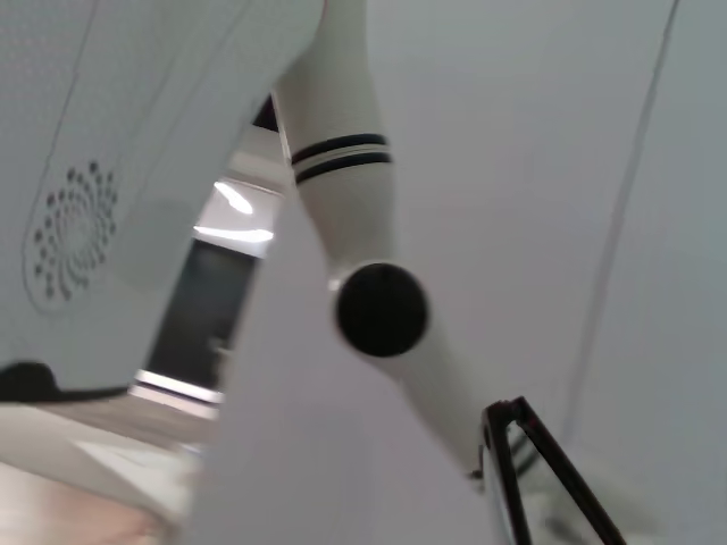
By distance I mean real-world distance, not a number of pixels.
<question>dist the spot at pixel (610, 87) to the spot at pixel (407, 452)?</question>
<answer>474 millimeters</answer>
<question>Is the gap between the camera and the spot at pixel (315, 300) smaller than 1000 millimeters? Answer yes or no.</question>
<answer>Yes</answer>
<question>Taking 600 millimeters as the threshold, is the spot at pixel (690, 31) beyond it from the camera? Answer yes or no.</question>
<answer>Yes</answer>
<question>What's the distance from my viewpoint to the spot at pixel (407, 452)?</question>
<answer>707 millimeters</answer>
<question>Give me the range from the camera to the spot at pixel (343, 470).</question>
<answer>709 millimeters</answer>
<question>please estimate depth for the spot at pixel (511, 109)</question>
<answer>798 millimeters</answer>
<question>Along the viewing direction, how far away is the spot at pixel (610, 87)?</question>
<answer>801 millimeters</answer>
